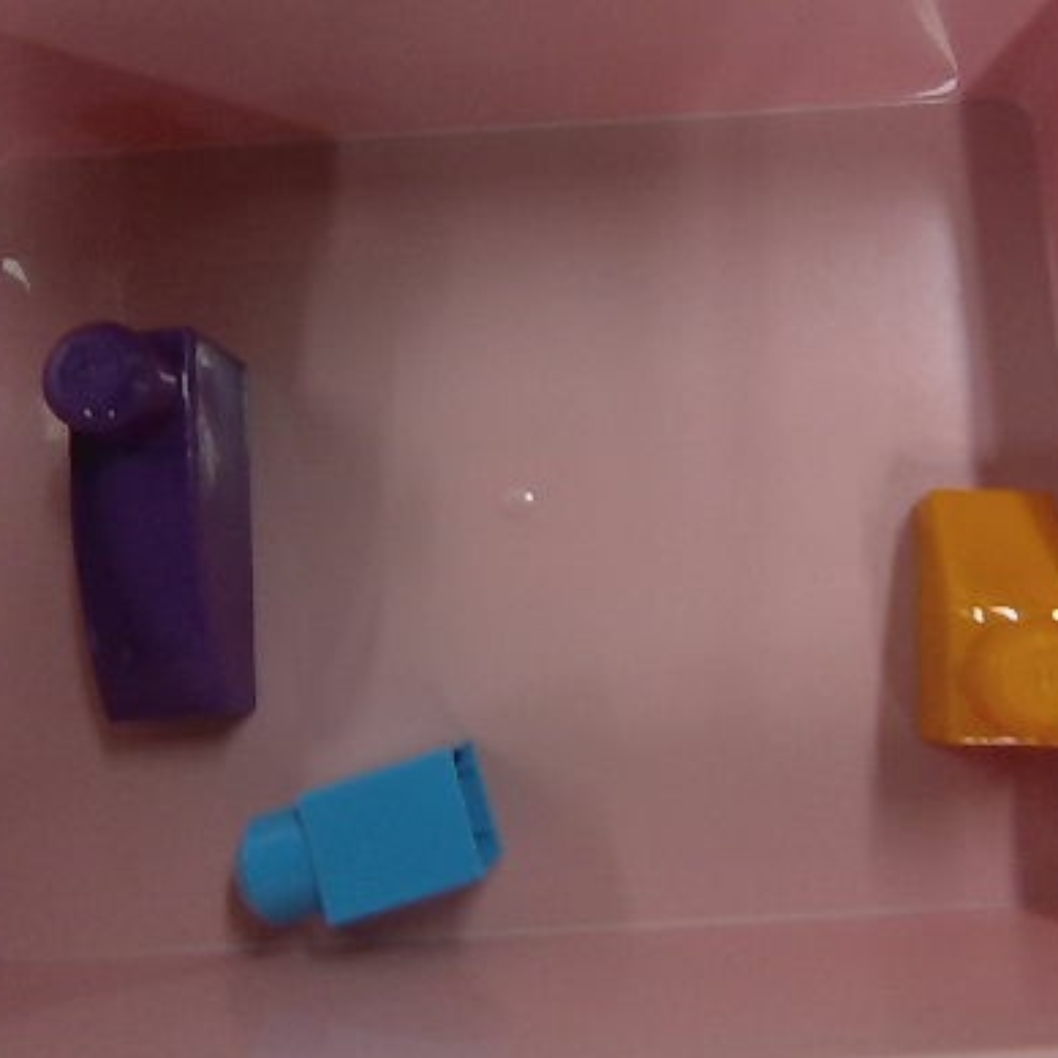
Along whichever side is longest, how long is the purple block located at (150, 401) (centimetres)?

9.5 cm

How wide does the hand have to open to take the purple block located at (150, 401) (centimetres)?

4.3 cm

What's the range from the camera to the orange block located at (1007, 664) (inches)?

10.7 in

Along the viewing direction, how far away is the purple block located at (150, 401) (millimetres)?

297 mm

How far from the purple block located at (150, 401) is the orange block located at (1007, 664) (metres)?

0.205 m

